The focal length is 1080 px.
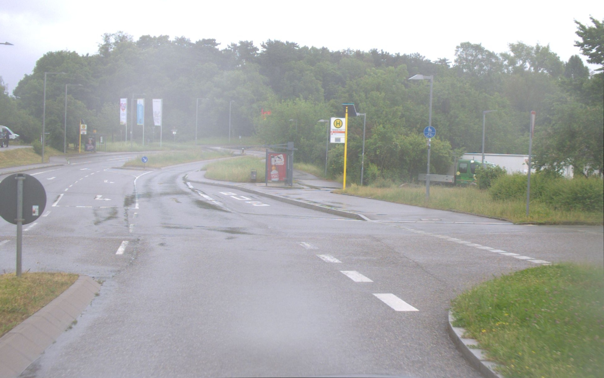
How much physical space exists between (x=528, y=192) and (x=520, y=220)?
15.0 feet

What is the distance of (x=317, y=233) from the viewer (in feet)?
80.7

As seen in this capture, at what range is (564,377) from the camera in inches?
274

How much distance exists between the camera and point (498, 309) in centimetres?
1001

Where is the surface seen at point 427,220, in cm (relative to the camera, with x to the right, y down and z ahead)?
(353, 96, 2979)

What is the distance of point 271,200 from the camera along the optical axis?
44.4 metres

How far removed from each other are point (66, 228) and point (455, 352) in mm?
17640

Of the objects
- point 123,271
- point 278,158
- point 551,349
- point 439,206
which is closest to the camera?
point 551,349

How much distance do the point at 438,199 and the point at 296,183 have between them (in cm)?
2808

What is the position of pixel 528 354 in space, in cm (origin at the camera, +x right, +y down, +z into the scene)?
(165, 122, 780)

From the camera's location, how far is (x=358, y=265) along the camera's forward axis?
670 inches

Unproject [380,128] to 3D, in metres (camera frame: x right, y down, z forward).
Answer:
(5.17, -3.60, 69.43)

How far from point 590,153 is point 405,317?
2291 cm

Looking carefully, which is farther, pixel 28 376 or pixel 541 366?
pixel 28 376

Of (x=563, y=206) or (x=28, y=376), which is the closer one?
(x=28, y=376)

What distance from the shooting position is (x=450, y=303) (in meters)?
12.2

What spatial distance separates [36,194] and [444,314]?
16.3 feet

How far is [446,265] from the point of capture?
1701cm

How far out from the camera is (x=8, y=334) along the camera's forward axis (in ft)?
29.3

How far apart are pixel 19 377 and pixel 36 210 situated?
5.20 meters

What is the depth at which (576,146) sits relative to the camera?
32868 millimetres

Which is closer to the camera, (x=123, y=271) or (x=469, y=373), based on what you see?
(x=469, y=373)

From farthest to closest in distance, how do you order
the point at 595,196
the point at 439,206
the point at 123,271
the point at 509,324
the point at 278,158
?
the point at 278,158 → the point at 439,206 → the point at 595,196 → the point at 123,271 → the point at 509,324
